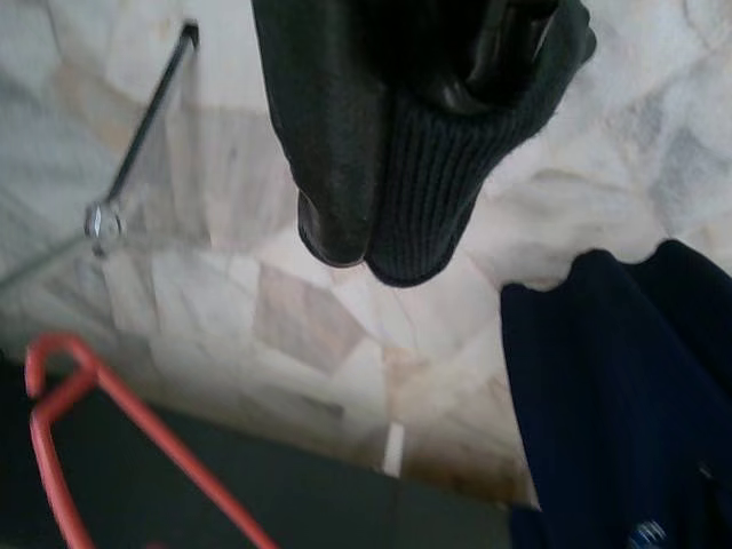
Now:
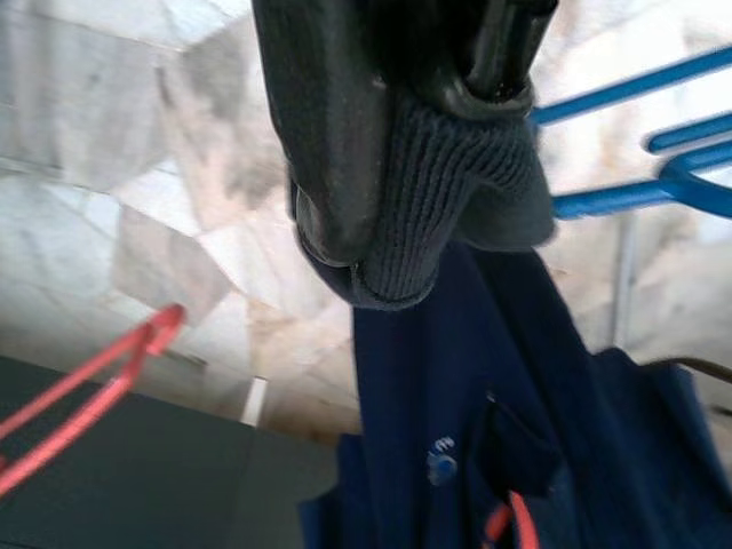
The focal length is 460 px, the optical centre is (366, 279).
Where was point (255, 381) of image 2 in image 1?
[393, 426]
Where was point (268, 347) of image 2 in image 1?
[404, 391]
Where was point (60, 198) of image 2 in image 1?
[209, 263]
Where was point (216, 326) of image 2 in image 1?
[352, 372]
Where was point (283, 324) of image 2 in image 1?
[417, 367]
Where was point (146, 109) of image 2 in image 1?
[278, 173]
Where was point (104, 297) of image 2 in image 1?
[249, 349]
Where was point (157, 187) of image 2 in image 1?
[290, 244]
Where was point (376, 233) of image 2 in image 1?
on the gripper
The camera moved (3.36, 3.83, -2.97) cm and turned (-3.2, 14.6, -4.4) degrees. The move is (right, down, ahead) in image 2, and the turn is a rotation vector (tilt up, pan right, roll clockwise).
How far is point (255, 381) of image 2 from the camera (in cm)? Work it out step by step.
In image 1: (393, 426)
Lens distortion: small
Without the rotation = (393, 426) rotated by (3.2, -14.6, 4.4) degrees = (265, 398)
Parallax in y = 398 - 381 = 17 px
Pixels from centre = 398 - 279 = 119 px
Depth = (focal length * move down - pixels from centre * move ahead) / parallax = (460 * 3.83 - 119 * (-2.97)) / 17 = (1761.8 - (-353.43)) / 17 = 2115.23 / 17 = 124.4 cm
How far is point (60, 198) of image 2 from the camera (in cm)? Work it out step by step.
In image 1: (209, 263)
Lens distortion: small
Without the rotation = (209, 263) rotated by (3.2, -14.6, 4.4) degrees = (64, 215)
Parallax in y = 215 - 198 = 17 px
Pixels from centre = 215 - 279 = -64 px
Depth = (focal length * move down - pixels from centre * move ahead) / parallax = (460 * 3.83 - (-64) * (-2.97)) / 17 = (1761.8 - 190.08) / 17 = 1571.72 / 17 = 92.5 cm
